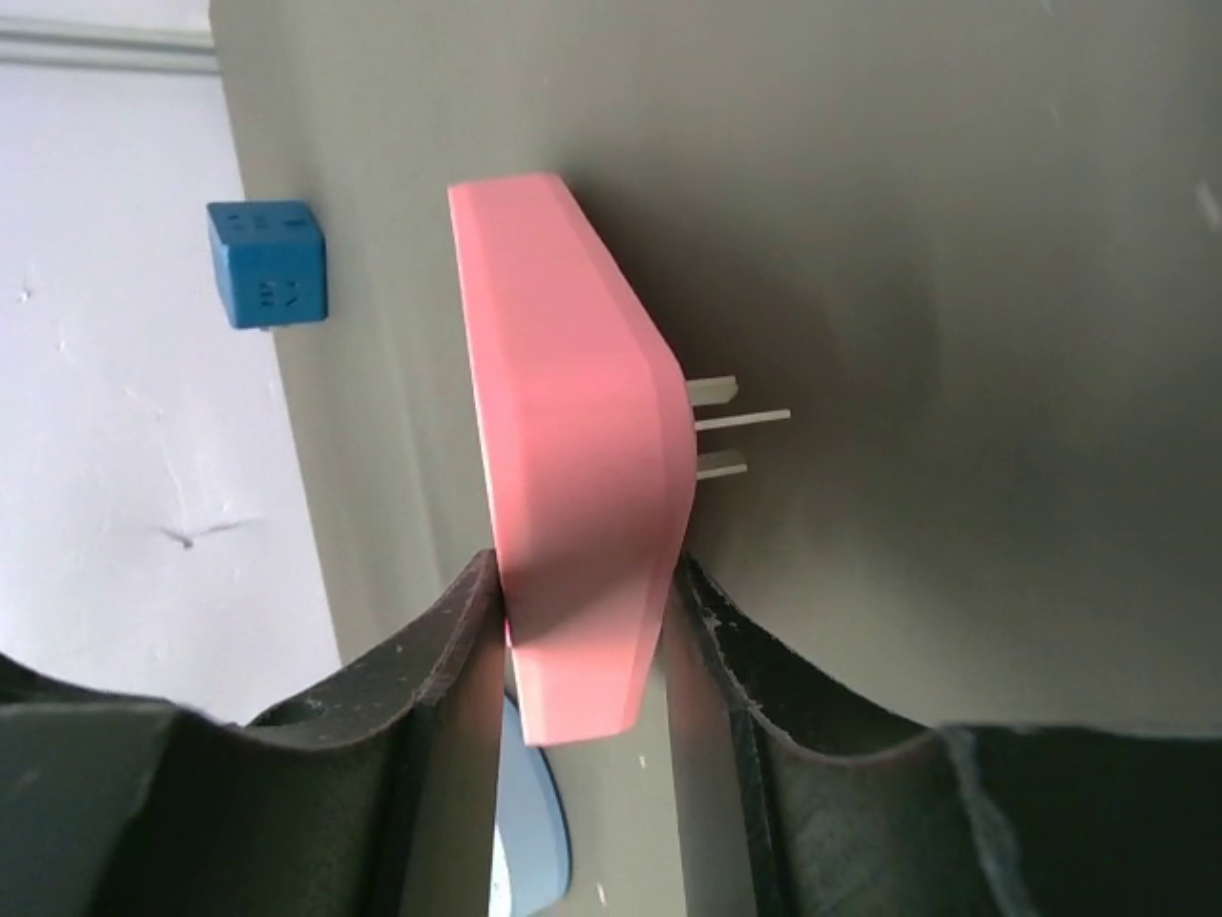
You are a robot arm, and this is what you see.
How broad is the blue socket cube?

2.5 inches

